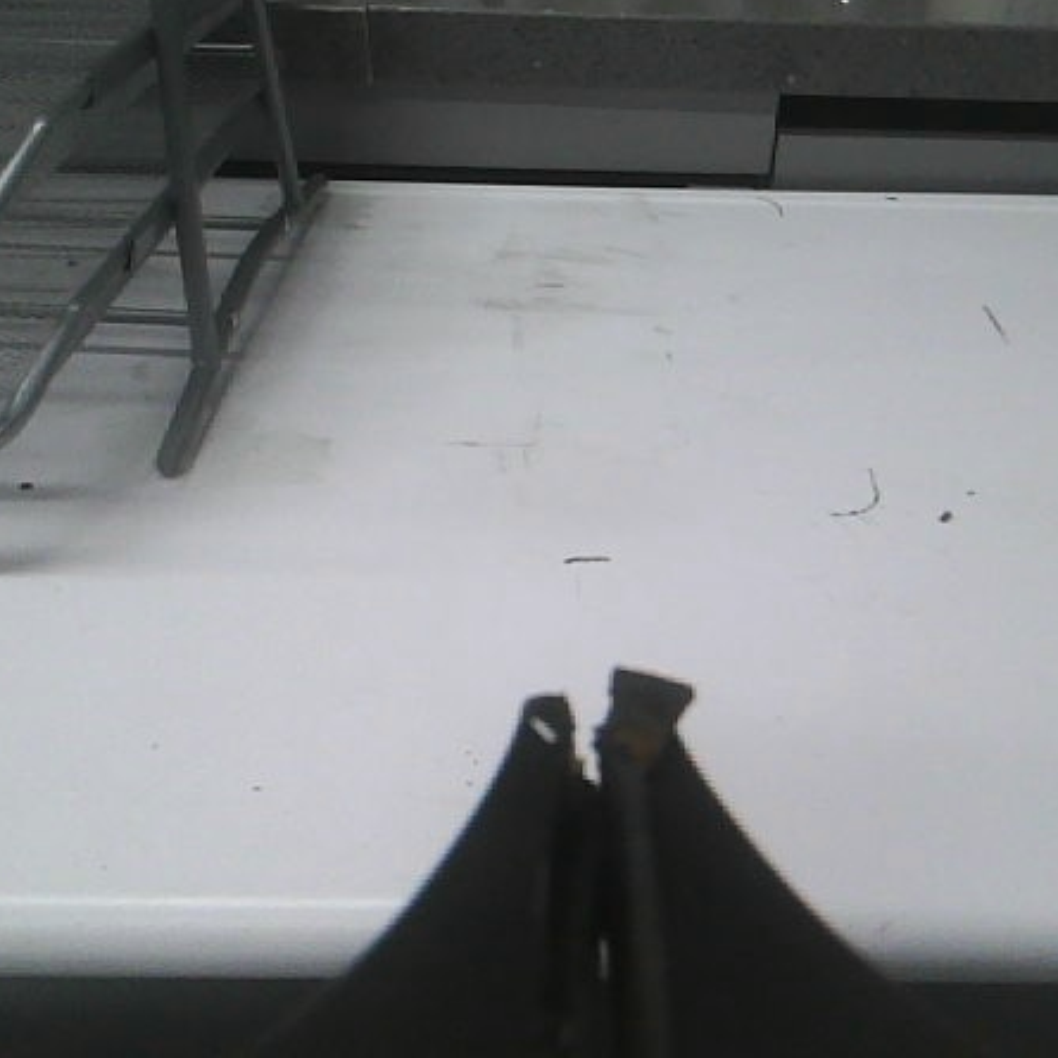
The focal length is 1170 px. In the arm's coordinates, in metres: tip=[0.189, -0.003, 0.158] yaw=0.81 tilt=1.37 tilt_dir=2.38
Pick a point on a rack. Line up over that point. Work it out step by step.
Rack: at (3, 212)
Going straight down, the gripper lands: below the image
Error right in the image ≈ -0.167 m
Error up in the image ≈ 0.240 m
Image right, in the arm's axes = (cos(yaw), sin(yaw)) = (cos(0.81), sin(0.81)) = (0.689, 0.724)
Image up, in the arm's axes = (-sin(yaw), cos(yaw)) = (-0.724, 0.689)
Move = error right × image right + error up × image up = -0.167 × (0.689, 0.724) + 0.240 × (-0.724, 0.689) = (-0.289, 0.044) m
New position = tip + move = (0.189, -0.003) + (-0.289, 0.044) = (-0.100, 0.041) m
Distance to move = √((-0.289)² + 0.044²) = 0.292 m
Lined up to begin with (within 0.02 m)? 0.292 ≥ 0.02, so no
